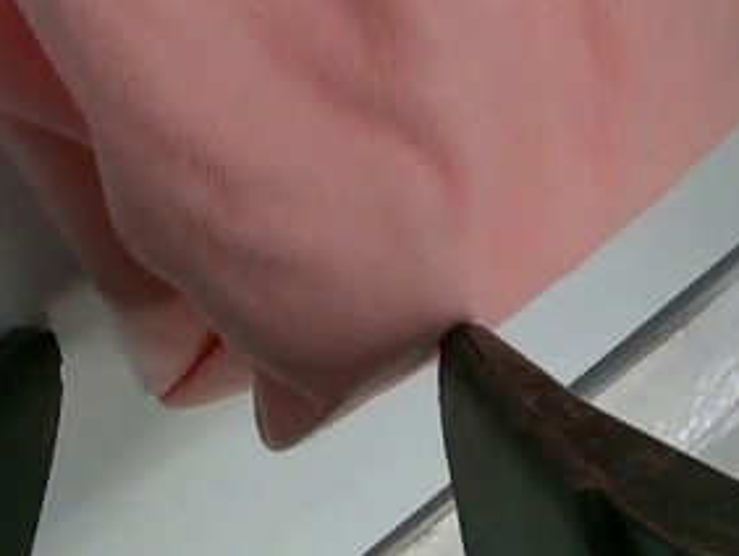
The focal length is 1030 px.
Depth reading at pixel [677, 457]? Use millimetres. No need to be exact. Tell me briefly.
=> Roughly 98 mm from the viewpoint.
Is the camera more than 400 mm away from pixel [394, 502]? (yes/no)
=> no
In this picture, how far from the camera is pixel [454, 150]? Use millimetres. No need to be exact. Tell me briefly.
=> Approximately 134 mm.
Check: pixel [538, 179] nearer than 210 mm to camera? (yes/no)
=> yes
